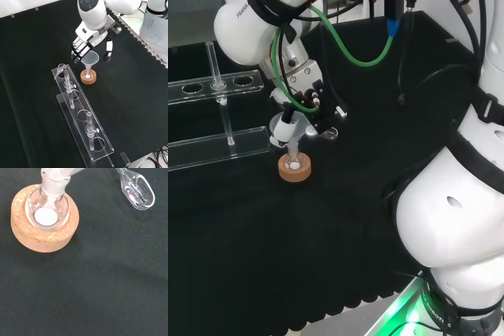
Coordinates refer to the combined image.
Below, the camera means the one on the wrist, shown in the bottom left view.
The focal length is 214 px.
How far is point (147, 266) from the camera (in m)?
0.293
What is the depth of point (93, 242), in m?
0.283
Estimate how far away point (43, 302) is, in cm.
23.4
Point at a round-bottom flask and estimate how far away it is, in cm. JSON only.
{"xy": [47, 209], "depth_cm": 23.2}
